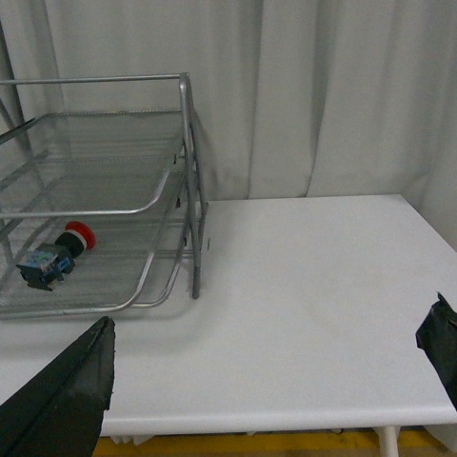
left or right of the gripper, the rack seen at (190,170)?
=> left
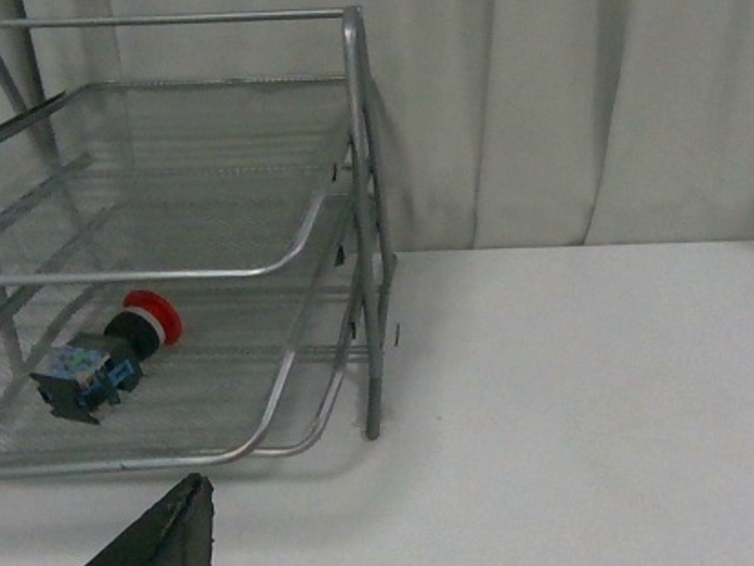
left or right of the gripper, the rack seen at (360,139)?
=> left
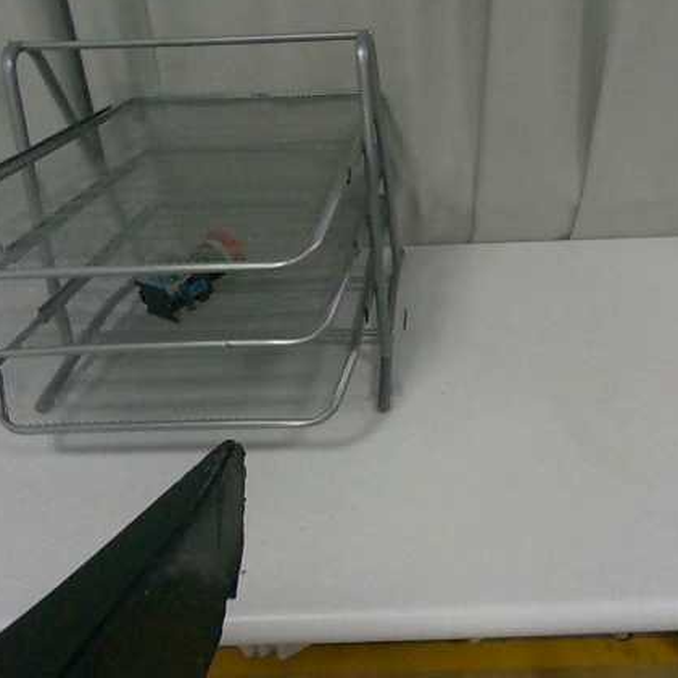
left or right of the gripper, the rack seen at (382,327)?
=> left
